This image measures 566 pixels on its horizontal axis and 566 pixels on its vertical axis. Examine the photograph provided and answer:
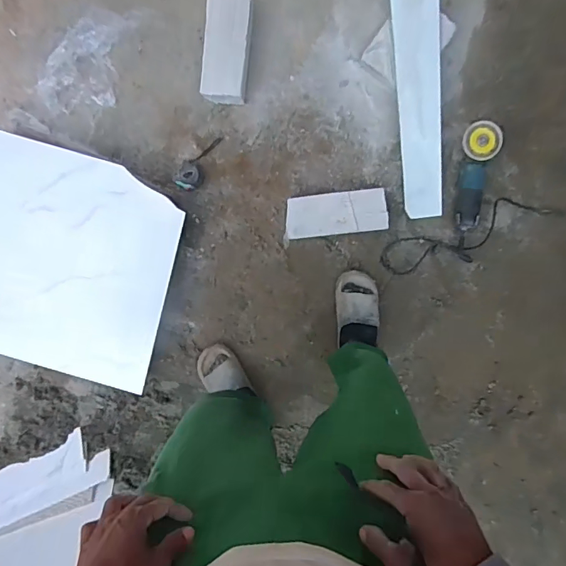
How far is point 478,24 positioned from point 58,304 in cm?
144.1

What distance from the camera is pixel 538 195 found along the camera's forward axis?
1299 millimetres

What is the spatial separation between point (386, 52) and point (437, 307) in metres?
0.721

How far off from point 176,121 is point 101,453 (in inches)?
38.96

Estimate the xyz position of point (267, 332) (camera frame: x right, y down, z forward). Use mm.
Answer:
(-44, 148, 1353)

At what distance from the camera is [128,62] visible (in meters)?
1.376

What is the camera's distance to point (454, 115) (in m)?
1.287

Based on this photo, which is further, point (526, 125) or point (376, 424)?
point (526, 125)

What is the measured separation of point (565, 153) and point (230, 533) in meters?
1.330

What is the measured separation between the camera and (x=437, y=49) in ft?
3.953

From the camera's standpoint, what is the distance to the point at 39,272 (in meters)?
1.357

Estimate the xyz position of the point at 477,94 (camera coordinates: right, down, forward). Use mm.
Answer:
(539, -519, 1265)

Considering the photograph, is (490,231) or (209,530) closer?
(209,530)

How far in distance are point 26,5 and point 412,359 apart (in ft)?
5.061

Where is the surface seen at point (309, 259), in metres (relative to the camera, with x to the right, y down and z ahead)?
(0.078, -0.068, 1.335)

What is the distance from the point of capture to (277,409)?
1.367m

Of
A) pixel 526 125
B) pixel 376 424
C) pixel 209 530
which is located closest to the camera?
pixel 209 530

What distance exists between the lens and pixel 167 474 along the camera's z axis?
657mm

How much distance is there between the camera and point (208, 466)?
712mm

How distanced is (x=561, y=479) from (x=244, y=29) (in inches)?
64.91

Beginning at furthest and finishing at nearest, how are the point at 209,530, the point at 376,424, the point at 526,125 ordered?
the point at 526,125
the point at 376,424
the point at 209,530

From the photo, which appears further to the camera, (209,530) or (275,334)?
(275,334)

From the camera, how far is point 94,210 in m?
1.305
